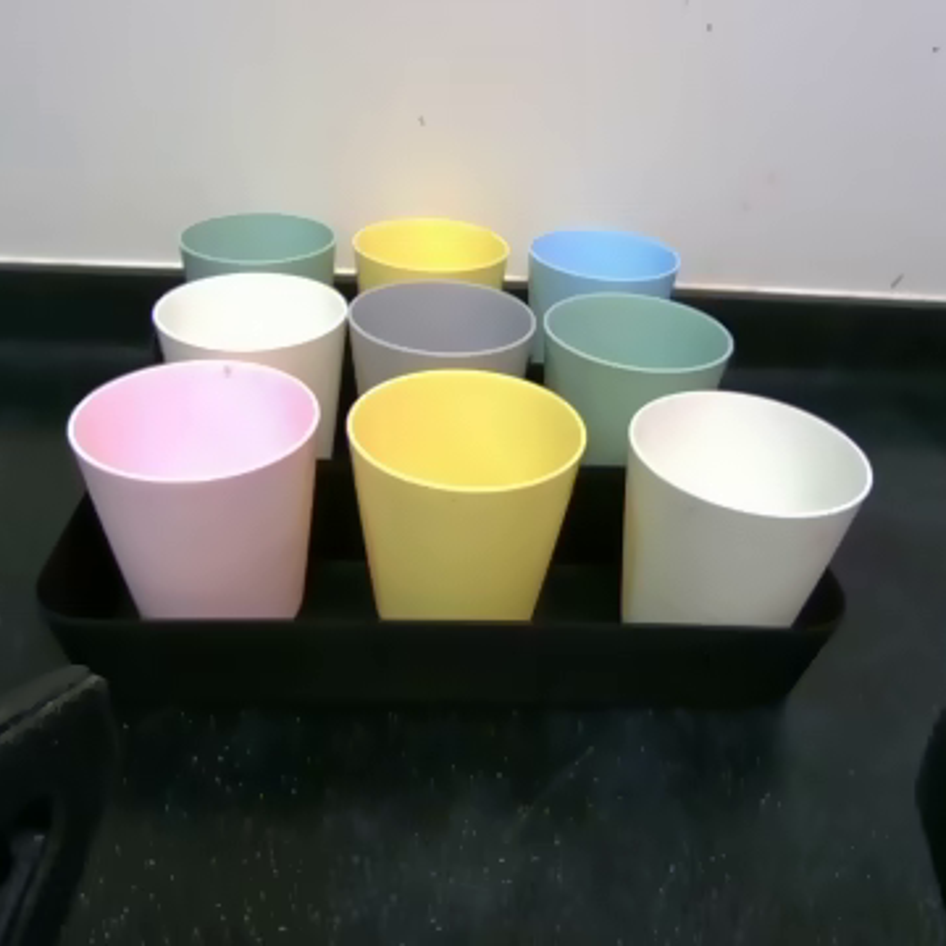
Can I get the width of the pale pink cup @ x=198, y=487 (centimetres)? 6.6 centimetres
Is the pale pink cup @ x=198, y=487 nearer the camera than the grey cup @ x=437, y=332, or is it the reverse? the pale pink cup
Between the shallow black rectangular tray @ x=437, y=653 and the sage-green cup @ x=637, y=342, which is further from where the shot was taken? the sage-green cup
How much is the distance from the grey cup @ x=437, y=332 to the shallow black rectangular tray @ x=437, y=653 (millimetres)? 154 millimetres
